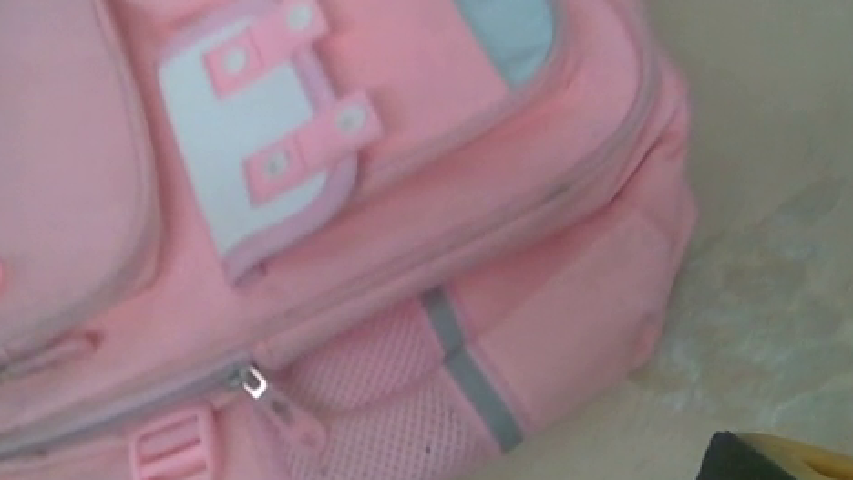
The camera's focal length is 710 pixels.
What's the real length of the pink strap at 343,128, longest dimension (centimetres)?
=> It's 5.3 cm long.
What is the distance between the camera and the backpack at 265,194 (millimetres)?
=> 258 mm.
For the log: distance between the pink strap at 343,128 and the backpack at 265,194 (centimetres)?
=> approx 3.7 cm
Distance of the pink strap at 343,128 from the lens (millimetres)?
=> Roughly 258 mm.
